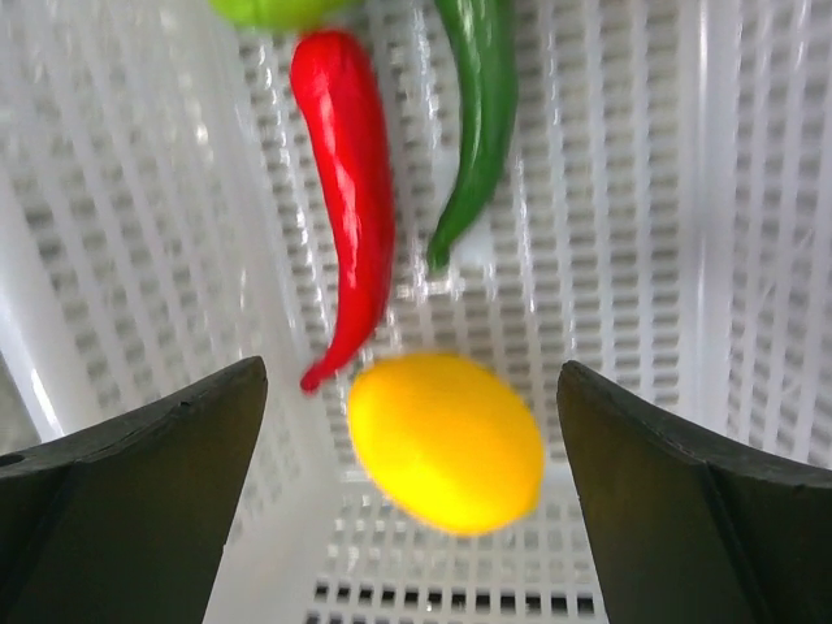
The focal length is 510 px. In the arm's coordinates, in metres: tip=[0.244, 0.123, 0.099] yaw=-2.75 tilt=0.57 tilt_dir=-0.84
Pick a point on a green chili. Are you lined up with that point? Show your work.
Green chili: at (477, 25)
Where the gripper would land: (455, 288)
Offset right in the image ≈ 0.011 m
Offset up in the image ≈ 0.099 m
Image right, in the arm's axes = (cos(yaw), sin(yaw)) = (cos(-2.75), sin(-2.75)) = (-0.924, -0.382)
Image up, in the arm's axes = (-sin(yaw), cos(yaw)) = (0.382, -0.924)
Move = offset right × image right + offset up × image up = 0.011 × (-0.924, -0.382) + 0.099 × (0.382, -0.924) = (0.028, -0.096) m
Target = tip + move = (0.244, 0.123) + (0.028, -0.096) = (0.272, 0.027) m
Distance to move = √(0.028² + (-0.096)²) = 0.100 m
Lined up (within 0.02 m)? 0.100 ≥ 0.02, so no
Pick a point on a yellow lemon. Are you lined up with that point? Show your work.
Yellow lemon: at (449, 442)
Where the gripper would land: (455, 288)
Offset right in the image ≈ 0.007 m
Offset up in the image ≈ -0.047 m
Image right, in the arm's axes = (cos(yaw), sin(yaw)) = (cos(-2.75), sin(-2.75)) = (-0.924, -0.382)
Image up, in the arm's axes = (-sin(yaw), cos(yaw)) = (0.382, -0.924)
Move = offset right × image right + offset up × image up = 0.007 × (-0.924, -0.382) + (-0.047) × (0.382, -0.924) = (-0.024, 0.041) m
Target = tip + move = (0.244, 0.123) + (-0.024, 0.041) = (0.220, 0.164) m
Distance to move = √((-0.024)² + 0.041²) = 0.048 m
Lined up (within 0.02 m)? 0.048 ≥ 0.02, so no
